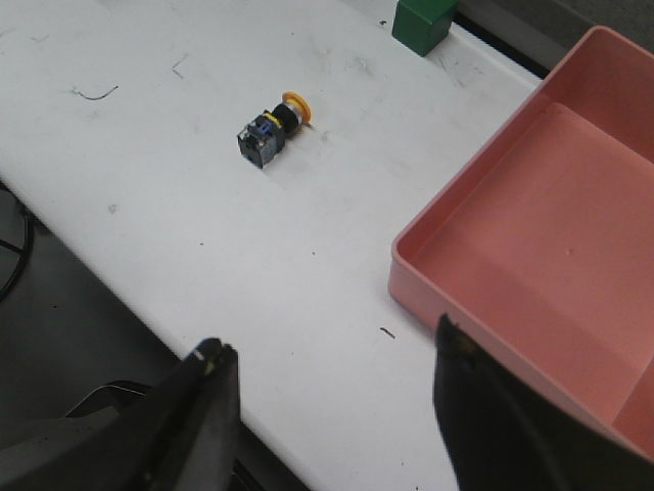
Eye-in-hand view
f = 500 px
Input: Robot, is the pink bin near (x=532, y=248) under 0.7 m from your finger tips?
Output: Yes
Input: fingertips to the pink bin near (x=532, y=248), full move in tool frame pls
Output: Right by 0.194 m, then down by 0.111 m, then forward by 0.351 m
